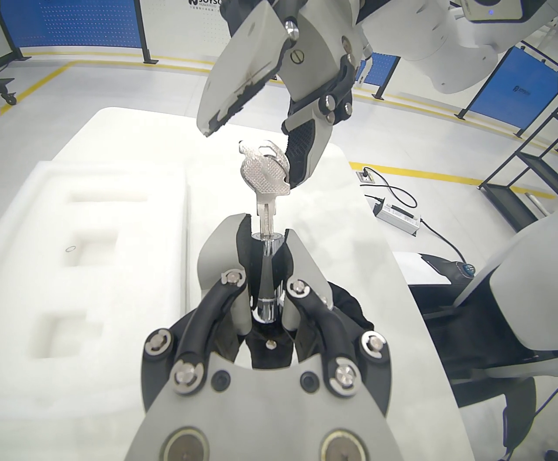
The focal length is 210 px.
How far is point (228,248) away from the key at (266,179)? [centimetres]
=> ~3.8 cm.
Distance of point (192,75) from the lens? [centimetres]
=> ~224.9 cm.
What's the depth to point (335,369)? [centimetres]
=> ~5.9 cm.
Find the distance between the key at (266,179) and the camera. [centimetres]
=> ~10.1 cm.
